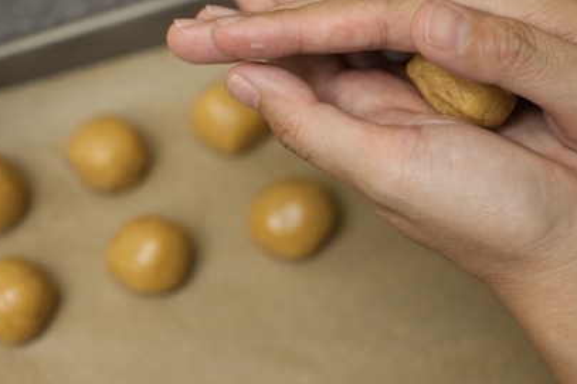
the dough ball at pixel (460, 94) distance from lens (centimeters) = 39.0
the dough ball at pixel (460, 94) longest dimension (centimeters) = 3.6
